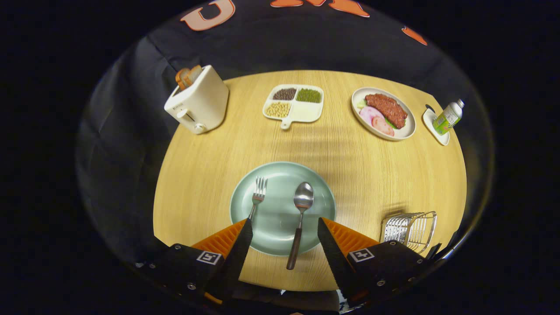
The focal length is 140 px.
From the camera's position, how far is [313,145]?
1.089ft

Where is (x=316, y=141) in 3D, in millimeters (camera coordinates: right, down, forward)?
(77, -58, 334)

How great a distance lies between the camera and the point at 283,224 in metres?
0.268

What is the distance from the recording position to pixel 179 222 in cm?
31.2

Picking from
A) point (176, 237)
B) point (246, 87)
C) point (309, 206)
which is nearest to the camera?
point (309, 206)

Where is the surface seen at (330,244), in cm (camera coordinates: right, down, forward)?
(4.0, 8.0, 10.0)

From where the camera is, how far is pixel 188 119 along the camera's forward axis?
325mm

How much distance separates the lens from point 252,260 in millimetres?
255

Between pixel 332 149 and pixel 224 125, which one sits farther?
pixel 224 125

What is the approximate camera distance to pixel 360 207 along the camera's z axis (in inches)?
10.10

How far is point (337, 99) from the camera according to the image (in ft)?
1.241

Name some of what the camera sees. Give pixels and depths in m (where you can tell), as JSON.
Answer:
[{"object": "pale green plate", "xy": [282, 175], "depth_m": 0.303}, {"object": "spoon", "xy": [300, 218], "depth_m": 0.264}, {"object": "wire cutlery holder", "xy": [410, 229]}, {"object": "fork", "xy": [259, 194], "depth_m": 0.296}, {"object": "small bottle", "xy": [448, 116]}, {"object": "cream toaster", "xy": [199, 103], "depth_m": 0.298}]

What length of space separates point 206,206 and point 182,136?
1.074ft

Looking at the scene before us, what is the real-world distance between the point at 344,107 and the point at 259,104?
0.865 feet

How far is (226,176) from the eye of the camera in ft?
1.115

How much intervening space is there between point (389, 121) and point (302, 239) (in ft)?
1.334

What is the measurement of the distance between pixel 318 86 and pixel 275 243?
0.539 m

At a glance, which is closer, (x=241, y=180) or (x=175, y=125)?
(x=241, y=180)
